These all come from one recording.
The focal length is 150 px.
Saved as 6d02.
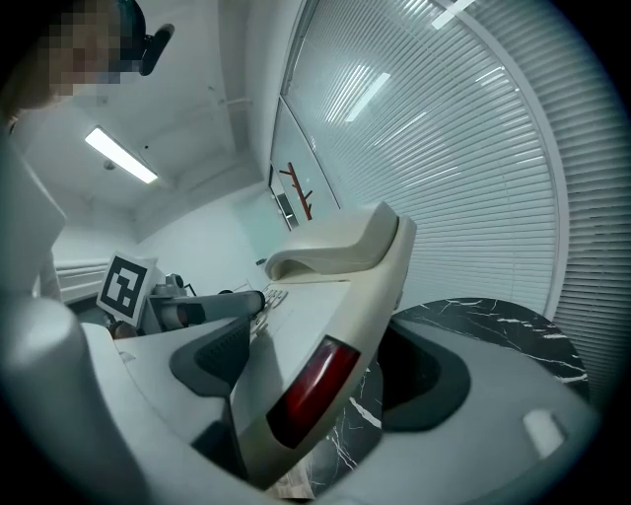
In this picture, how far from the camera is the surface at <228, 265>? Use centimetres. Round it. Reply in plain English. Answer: It's roughly 278 cm from the lens.
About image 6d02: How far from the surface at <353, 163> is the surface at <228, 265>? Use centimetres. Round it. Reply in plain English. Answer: Roughly 296 cm in a straight line.
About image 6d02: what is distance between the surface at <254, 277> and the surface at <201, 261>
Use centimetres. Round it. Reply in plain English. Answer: About 117 cm.
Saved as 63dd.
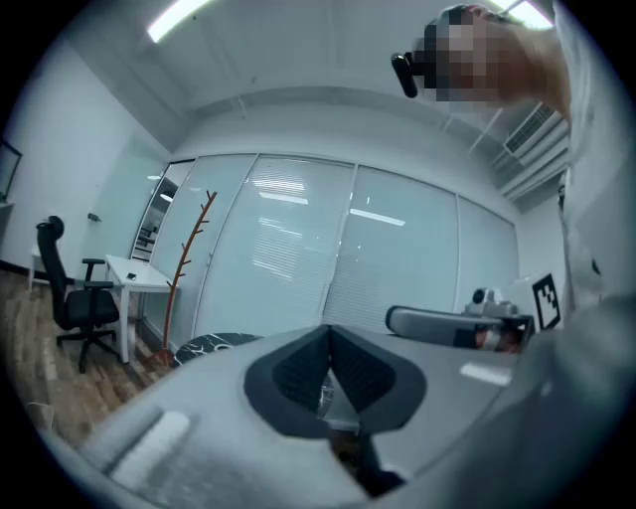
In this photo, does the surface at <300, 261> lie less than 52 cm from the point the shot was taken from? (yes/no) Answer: no
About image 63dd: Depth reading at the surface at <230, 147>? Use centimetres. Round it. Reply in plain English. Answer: About 160 cm.
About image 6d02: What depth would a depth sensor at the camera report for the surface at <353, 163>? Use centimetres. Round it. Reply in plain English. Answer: I'd say 77 cm.
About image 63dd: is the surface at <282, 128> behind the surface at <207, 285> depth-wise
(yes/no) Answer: yes
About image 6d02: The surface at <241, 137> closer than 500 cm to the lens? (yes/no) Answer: yes
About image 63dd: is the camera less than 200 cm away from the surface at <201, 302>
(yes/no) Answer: yes
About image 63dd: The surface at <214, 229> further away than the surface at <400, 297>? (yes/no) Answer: yes
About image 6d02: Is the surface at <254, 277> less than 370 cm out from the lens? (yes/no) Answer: yes
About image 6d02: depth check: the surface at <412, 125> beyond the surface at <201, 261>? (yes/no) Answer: no
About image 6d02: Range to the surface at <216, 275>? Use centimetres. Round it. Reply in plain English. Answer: It's about 271 cm away.
